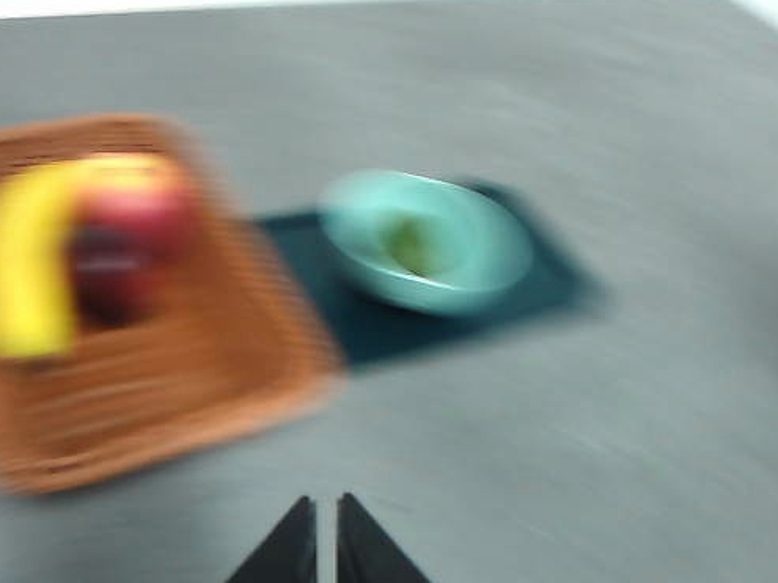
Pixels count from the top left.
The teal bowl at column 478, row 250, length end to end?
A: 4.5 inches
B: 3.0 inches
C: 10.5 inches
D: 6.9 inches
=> D: 6.9 inches
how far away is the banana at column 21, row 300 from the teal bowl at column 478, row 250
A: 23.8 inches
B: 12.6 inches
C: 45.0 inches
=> B: 12.6 inches
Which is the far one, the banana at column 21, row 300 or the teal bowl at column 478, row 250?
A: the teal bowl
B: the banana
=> A: the teal bowl
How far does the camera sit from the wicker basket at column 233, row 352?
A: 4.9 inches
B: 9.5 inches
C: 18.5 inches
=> C: 18.5 inches
